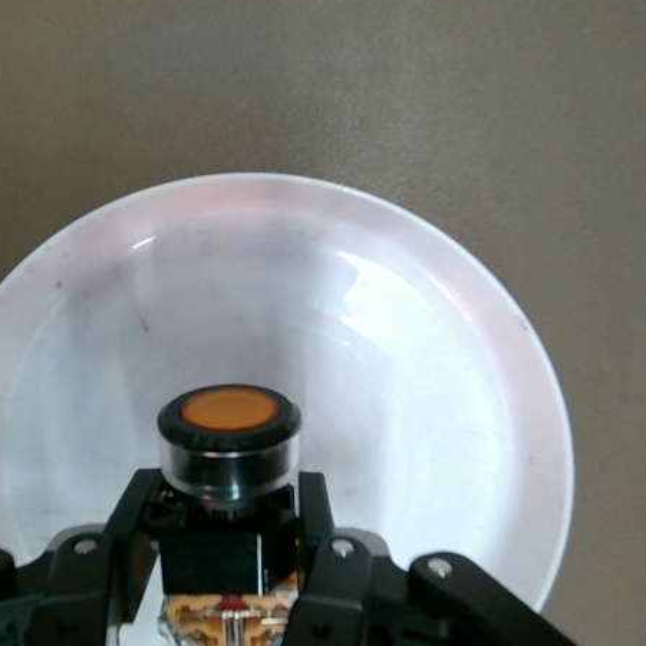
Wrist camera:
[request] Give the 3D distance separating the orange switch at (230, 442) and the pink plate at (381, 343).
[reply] ~6.1 centimeters.
